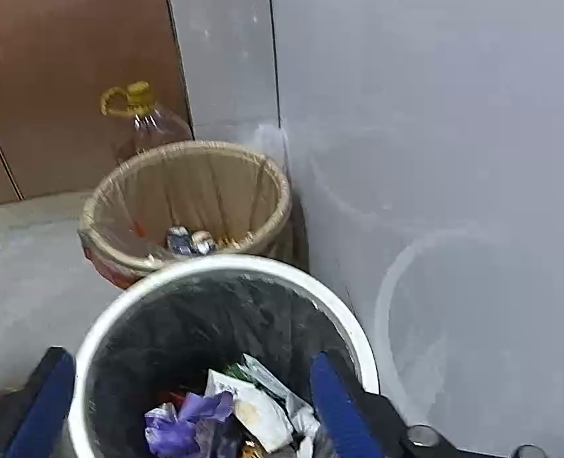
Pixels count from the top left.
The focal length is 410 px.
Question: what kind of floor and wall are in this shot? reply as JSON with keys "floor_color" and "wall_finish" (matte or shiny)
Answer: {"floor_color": "grey", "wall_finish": "shiny"}

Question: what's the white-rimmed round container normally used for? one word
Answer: Trash

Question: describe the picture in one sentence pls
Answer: Two lined trash bins with some rubbish in them stand by a shiny grey wall, with a yellow-capped clear plastic jug behind them and blue gripper fingers at the bottom edge.

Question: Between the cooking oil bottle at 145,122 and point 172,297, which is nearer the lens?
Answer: Point 172,297.

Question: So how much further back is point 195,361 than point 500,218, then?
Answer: 0.276 meters.

